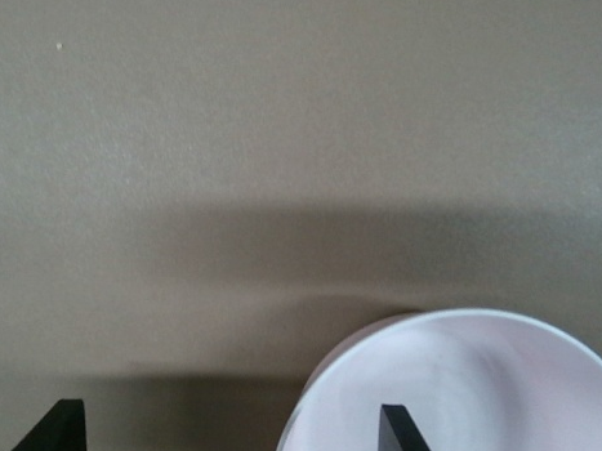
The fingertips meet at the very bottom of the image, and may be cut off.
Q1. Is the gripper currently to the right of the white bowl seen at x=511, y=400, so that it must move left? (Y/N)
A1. N

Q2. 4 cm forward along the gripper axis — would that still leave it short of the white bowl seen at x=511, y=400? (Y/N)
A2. N

